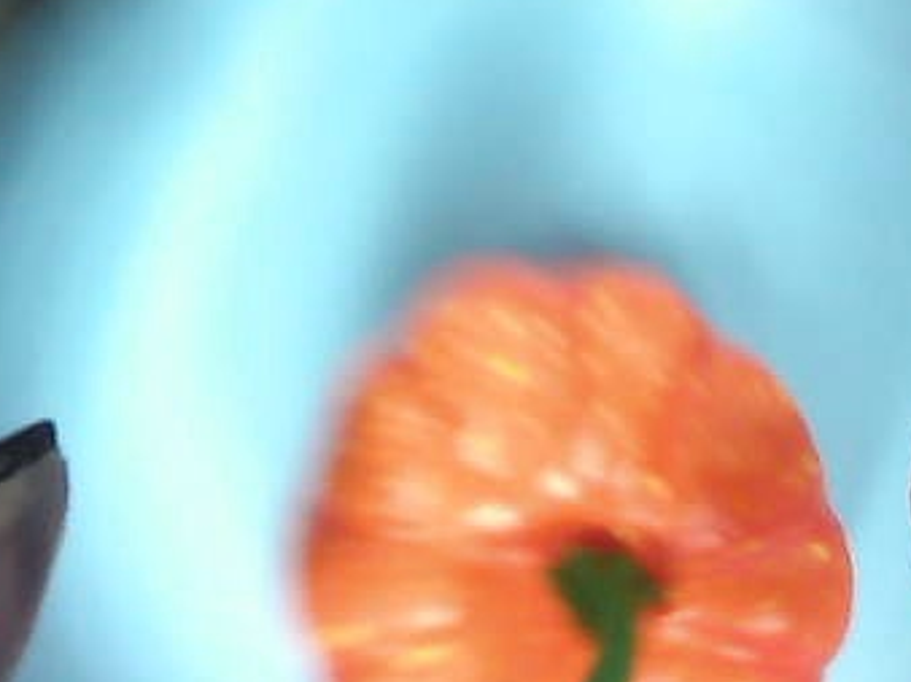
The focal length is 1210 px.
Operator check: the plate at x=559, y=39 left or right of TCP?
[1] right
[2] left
[1]
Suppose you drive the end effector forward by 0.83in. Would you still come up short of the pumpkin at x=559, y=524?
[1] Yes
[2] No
[2]
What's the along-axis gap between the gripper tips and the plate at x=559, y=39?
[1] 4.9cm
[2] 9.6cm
[2]
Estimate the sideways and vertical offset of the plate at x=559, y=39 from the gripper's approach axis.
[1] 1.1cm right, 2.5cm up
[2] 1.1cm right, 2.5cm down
[1]
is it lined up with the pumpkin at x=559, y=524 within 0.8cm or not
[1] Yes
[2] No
[2]
